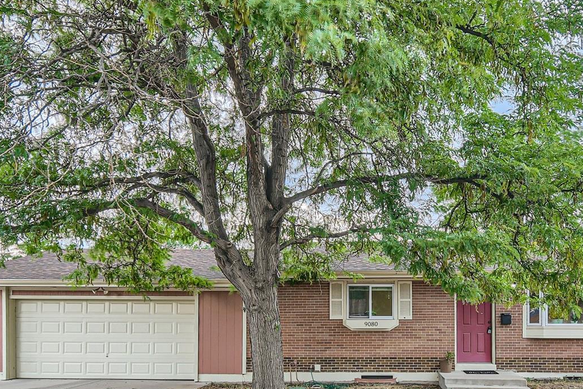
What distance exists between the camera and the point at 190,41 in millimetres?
6487

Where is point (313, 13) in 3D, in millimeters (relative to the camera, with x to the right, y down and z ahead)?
(171, -1306, 3987)

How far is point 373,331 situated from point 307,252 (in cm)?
358

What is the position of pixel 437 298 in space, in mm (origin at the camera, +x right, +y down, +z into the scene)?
(3402, 2430, 12157)

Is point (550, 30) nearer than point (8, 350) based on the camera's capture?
Yes

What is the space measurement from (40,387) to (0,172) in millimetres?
6306

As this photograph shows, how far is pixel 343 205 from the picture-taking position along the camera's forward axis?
807 centimetres

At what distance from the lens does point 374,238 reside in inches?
294

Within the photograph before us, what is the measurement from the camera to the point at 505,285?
7485 mm

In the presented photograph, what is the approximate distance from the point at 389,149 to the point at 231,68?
2.23 m

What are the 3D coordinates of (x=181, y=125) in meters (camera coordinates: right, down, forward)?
(-1.59, -1.00, 8.16)

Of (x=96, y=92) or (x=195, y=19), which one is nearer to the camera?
(x=195, y=19)

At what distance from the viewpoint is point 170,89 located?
644 centimetres

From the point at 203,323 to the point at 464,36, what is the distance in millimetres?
8906

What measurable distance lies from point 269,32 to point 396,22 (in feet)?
5.76

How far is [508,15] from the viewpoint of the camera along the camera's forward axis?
20.7ft

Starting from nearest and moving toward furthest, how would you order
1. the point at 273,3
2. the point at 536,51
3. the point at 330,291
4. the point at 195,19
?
the point at 273,3
the point at 195,19
the point at 536,51
the point at 330,291

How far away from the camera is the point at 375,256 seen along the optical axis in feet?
24.6

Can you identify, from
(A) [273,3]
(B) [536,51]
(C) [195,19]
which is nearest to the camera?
(A) [273,3]

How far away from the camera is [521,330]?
11861 mm

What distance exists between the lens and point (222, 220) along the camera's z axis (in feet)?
28.3

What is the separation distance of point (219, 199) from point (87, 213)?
6.88 ft

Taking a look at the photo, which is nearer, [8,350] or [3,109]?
[3,109]
